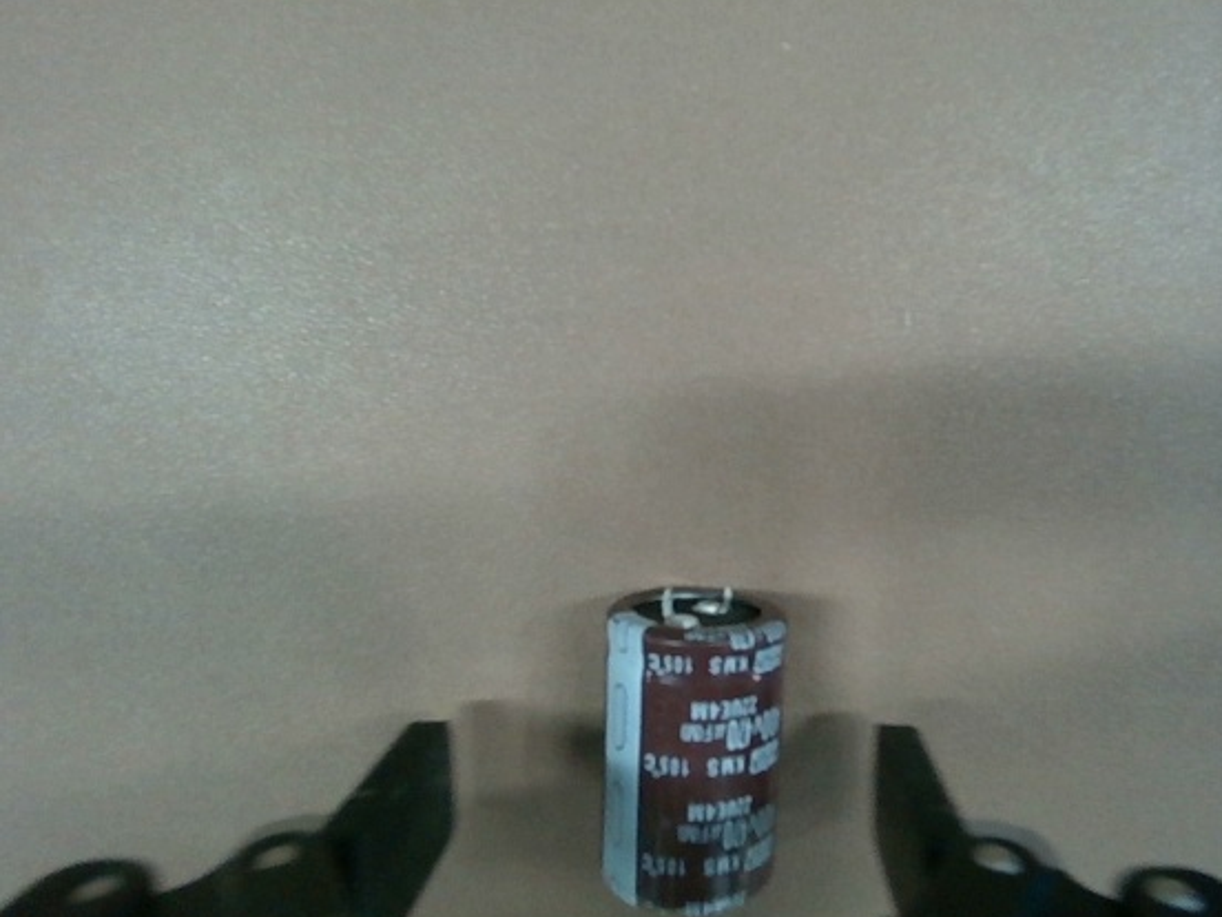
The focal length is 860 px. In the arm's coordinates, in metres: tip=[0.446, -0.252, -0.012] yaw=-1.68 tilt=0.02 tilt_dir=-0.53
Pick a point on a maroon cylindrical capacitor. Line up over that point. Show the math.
Maroon cylindrical capacitor: pixel (696, 751)
Spot straight below the gripper: (661, 783)
Offset right in the picture: about 0.008 m
Offset up in the picture: about 0.020 m
Picture right, in the arm's axes = (cos(yaw), sin(yaw)) = (cos(-1.68), sin(-1.68)) = (-0.109, -0.994)
Picture up, in the arm's axes = (-sin(yaw), cos(yaw)) = (0.994, -0.109)
Move = offset right * picture right + offset up * picture up = 0.008 * (-0.109, -0.994) + 0.020 * (0.994, -0.109) = (0.019, -0.010) m
New position = tip + move = (0.446, -0.252) + (0.019, -0.010) = (0.465, -0.262) m
Length of the move = sqrt(0.019^2 + (-0.010)^2) = 0.021 m
Lined up already (within 0.02 m)? 0.021 >= 0.02, so no
